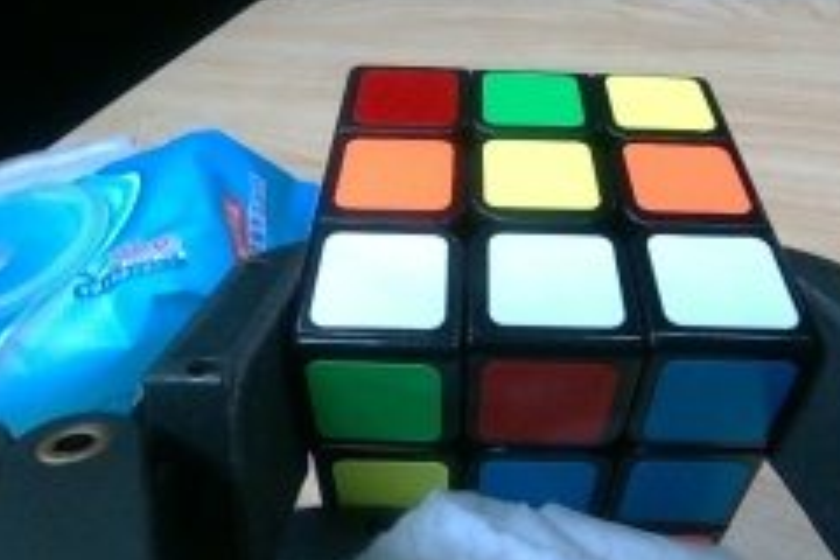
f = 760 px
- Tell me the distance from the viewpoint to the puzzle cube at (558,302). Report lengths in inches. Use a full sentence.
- The range from the camera to the puzzle cube at (558,302) is 3.0 inches.
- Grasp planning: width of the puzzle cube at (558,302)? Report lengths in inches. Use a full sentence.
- Width-wise, the puzzle cube at (558,302) comes in at 2.0 inches.
